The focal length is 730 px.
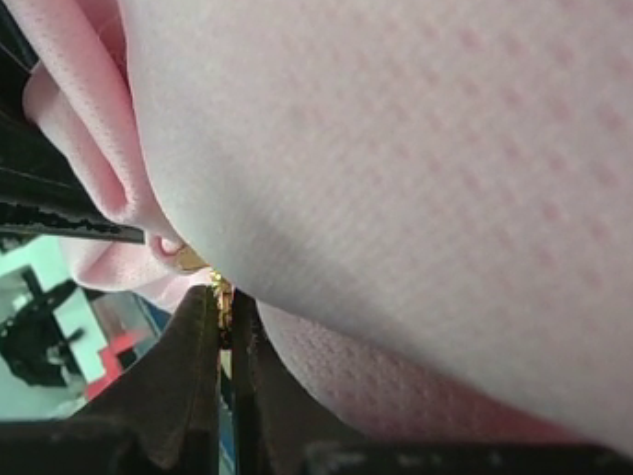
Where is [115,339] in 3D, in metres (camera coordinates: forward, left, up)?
(1.003, 0.285, -0.144)

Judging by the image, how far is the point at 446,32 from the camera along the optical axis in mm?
67

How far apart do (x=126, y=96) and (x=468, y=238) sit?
64 millimetres

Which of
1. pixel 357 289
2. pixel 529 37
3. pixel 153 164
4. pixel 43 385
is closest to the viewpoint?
pixel 529 37

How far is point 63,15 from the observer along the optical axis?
0.103 meters

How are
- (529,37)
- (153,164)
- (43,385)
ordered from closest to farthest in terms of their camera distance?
(529,37) < (153,164) < (43,385)

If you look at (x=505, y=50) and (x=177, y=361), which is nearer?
(x=505, y=50)

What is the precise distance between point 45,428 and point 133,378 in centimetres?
6.1

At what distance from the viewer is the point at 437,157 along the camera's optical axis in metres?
0.071

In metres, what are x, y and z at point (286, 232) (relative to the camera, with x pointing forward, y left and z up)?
(0.089, 0.004, 0.001)

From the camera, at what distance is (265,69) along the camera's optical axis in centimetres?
8.2

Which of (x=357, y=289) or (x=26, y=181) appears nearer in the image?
(x=357, y=289)

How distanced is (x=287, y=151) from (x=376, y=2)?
0.83 inches

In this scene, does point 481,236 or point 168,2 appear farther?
point 168,2

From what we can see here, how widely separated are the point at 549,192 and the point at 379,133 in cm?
1.8

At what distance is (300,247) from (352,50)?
0.084 feet

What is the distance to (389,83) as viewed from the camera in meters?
0.072

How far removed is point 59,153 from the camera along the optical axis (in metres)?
0.120

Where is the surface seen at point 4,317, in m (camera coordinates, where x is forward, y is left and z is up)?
(2.579, 1.155, -0.298)

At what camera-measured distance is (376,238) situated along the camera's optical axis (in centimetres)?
7.9

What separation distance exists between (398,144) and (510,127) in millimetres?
12

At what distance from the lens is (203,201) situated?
0.098 metres

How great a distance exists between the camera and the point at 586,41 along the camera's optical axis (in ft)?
0.198
